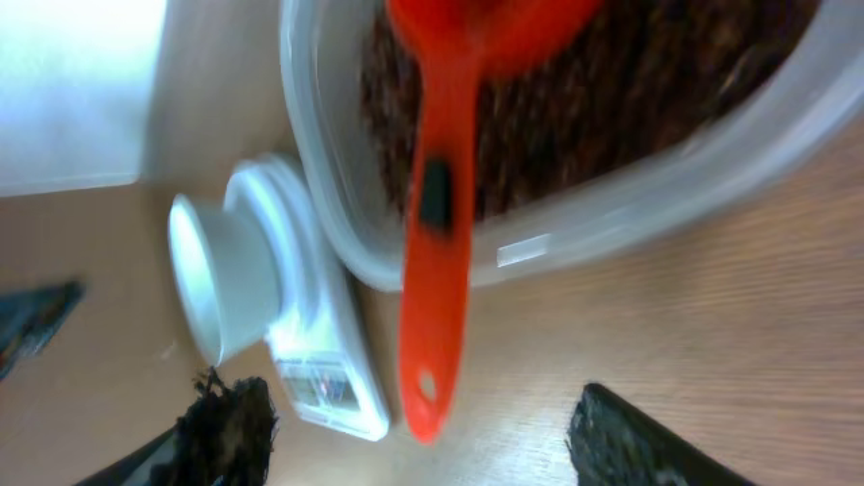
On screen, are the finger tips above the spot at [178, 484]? Yes.
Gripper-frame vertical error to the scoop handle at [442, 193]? Up 3.8cm.
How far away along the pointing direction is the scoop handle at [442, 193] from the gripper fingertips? 2.7cm.
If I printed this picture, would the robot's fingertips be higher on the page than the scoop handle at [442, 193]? No.
